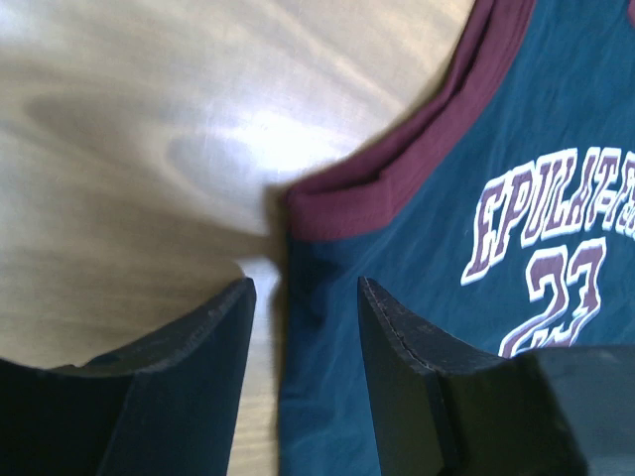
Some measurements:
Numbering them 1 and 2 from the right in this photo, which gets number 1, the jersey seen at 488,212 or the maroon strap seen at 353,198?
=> The jersey
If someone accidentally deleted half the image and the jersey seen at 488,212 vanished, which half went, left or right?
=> Right
